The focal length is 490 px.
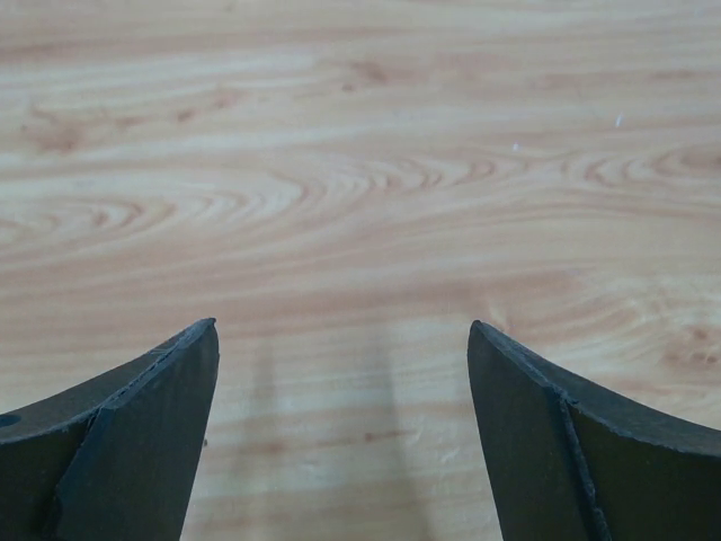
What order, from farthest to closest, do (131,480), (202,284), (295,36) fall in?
(295,36), (202,284), (131,480)

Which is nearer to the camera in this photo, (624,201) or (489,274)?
(489,274)

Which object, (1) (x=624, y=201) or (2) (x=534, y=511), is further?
(1) (x=624, y=201)

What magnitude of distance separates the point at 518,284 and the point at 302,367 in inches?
4.19

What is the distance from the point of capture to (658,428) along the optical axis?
2.95 inches

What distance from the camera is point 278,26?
316 mm

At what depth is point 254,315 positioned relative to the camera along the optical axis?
0.22 meters

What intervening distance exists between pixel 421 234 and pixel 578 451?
0.17m

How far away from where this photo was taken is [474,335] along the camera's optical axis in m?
0.14

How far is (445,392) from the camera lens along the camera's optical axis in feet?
0.67

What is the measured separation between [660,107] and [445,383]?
0.700 ft

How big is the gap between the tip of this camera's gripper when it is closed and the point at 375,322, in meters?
0.07

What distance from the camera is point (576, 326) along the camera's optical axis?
218 mm

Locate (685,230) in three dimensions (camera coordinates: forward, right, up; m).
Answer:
(0.244, 0.161, 0.020)

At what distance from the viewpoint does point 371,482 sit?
186mm

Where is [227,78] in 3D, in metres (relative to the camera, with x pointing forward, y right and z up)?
(0.292, -0.081, 0.116)

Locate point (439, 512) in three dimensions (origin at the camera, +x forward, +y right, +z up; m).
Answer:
(0.182, 0.030, -0.090)

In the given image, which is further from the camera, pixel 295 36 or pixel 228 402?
pixel 295 36

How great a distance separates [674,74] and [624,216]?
0.12 metres

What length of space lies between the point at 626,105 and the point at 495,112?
0.08 m

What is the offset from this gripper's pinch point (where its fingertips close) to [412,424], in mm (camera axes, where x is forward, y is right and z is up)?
(48, 27, -43)

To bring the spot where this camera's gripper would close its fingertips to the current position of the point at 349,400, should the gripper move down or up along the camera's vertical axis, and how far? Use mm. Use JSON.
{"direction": "down", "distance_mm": 35}

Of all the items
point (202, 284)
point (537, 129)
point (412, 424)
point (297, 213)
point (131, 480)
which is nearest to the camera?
point (131, 480)

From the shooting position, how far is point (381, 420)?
0.648 ft

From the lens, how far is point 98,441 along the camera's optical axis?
0.246ft

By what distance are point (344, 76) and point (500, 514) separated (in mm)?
253

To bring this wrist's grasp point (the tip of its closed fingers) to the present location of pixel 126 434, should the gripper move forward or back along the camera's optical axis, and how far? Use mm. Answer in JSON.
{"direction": "back", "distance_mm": 65}
